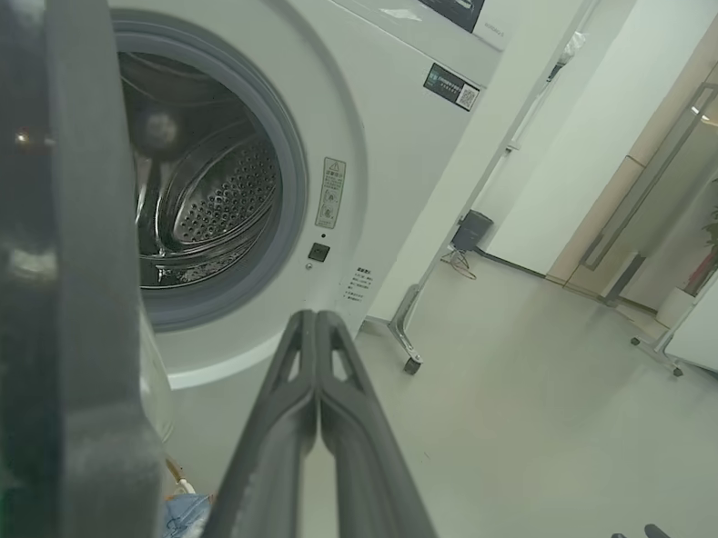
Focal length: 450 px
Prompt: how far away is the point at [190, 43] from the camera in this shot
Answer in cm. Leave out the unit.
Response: 37.8

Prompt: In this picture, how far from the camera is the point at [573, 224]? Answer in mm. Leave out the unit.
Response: 4003

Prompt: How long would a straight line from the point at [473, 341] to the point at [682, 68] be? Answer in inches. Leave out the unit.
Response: 127.2

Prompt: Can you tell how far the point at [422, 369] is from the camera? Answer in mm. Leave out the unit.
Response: 1478

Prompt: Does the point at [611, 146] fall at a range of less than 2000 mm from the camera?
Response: no

